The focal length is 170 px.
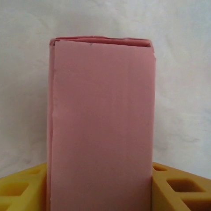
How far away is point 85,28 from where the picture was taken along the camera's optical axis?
177mm

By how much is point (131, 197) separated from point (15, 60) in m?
0.131

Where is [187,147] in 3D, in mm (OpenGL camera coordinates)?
(139, -71, -302)

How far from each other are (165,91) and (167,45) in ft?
0.224

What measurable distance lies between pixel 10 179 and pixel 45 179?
1.4 centimetres

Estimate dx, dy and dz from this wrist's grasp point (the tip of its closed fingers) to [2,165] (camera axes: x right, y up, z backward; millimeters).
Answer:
(-78, -13, -39)

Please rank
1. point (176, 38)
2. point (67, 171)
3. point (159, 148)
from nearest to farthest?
1. point (67, 171)
2. point (159, 148)
3. point (176, 38)

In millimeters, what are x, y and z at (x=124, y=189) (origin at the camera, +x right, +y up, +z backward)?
(8, -34, -70)

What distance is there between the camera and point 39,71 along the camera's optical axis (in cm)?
14.8

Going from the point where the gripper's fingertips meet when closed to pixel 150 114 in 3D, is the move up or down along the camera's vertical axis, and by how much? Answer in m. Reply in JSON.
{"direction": "up", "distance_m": 0.032}

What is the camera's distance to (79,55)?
2.59 inches

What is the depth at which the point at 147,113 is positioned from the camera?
0.237 ft

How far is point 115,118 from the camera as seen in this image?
6.9cm

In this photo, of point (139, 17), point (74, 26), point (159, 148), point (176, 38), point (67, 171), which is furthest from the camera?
point (176, 38)

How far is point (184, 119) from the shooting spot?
295 mm

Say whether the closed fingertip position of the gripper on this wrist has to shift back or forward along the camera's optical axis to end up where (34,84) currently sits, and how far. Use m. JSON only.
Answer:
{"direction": "forward", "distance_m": 0.053}

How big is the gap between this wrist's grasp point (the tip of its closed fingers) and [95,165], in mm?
28

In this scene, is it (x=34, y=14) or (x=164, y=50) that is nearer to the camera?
(x=34, y=14)

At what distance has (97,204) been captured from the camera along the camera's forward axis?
0.223ft

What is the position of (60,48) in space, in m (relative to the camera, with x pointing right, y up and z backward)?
(-0.017, 0.022, -0.064)

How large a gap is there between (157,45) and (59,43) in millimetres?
213

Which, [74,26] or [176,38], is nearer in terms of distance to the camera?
[74,26]

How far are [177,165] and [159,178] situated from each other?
0.797ft

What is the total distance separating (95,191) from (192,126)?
0.287 metres

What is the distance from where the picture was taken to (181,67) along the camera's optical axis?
0.938 feet

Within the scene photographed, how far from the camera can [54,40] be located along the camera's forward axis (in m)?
0.065

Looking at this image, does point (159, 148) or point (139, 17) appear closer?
point (139, 17)
